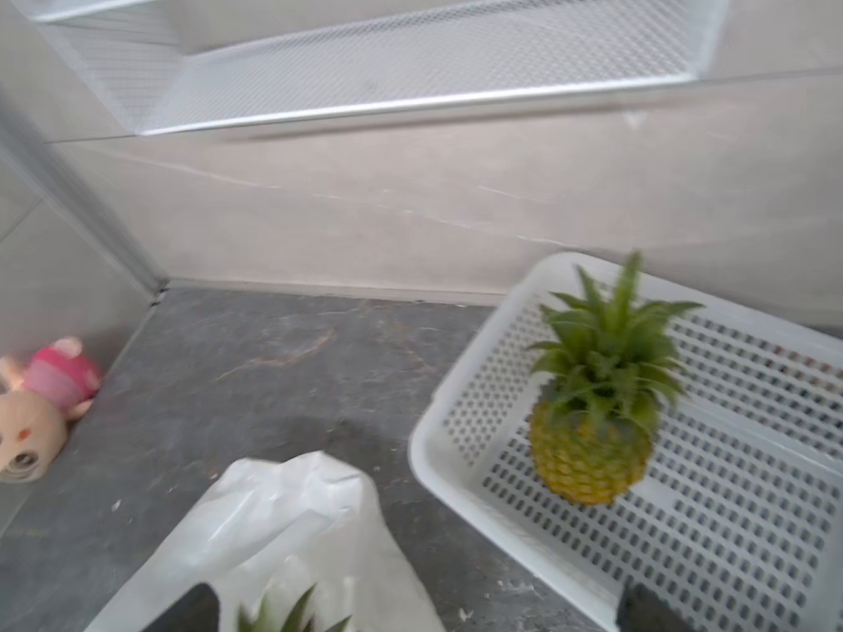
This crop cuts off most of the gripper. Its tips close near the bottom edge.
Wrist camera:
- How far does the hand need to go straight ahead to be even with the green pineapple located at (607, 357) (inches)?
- 6.9 in along the approach axis.
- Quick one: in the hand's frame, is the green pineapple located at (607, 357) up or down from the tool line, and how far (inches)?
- It's 1.0 in down in the gripper's frame.
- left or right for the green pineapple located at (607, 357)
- Right, that's it.
